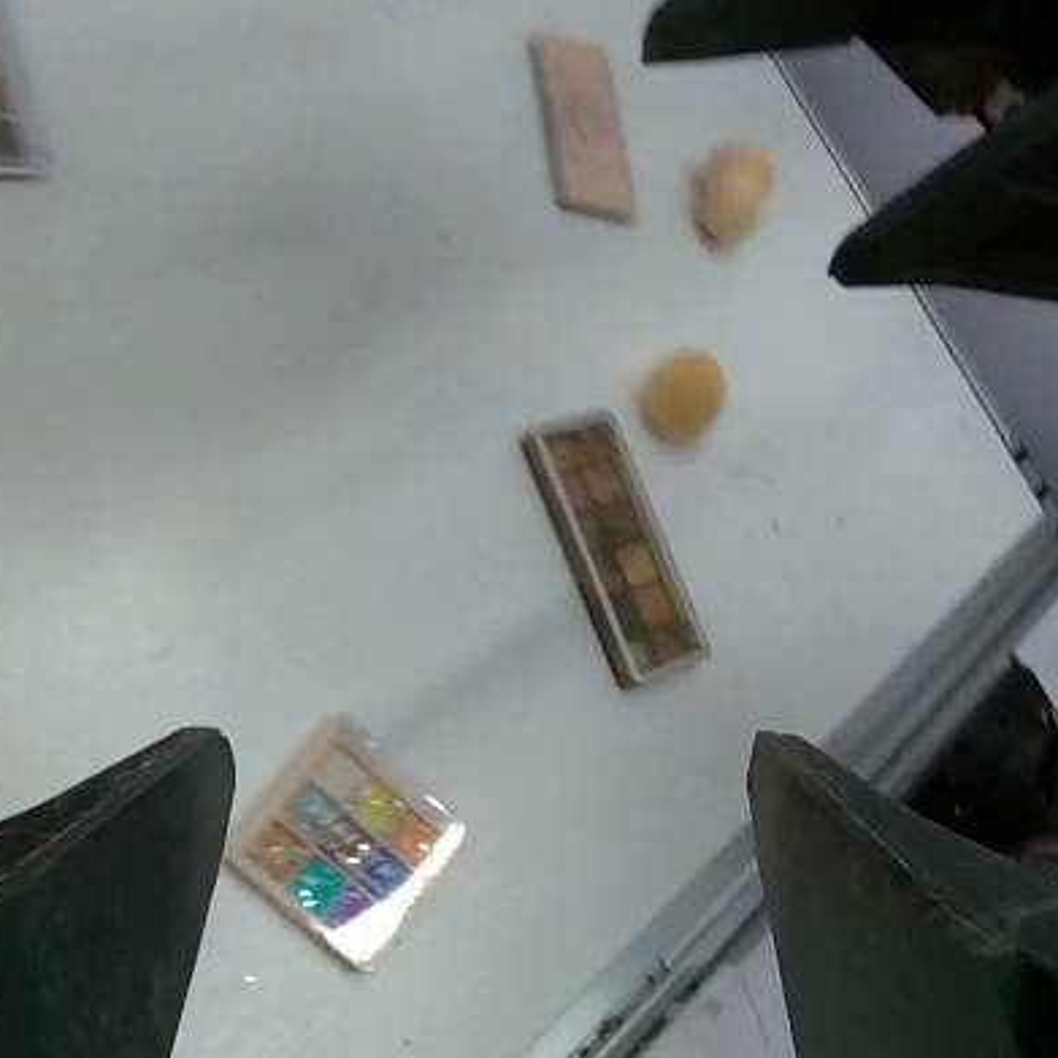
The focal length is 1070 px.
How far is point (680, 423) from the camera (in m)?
0.535
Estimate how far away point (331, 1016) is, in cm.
38.9
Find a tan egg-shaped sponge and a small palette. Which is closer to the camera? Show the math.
Tan egg-shaped sponge: at (685, 388), depth ~ 52.4 cm
Small palette: at (342, 842), depth ~ 40.2 cm
Depths: 40.2 < 52.4
Answer: small palette
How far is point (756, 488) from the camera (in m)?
0.570
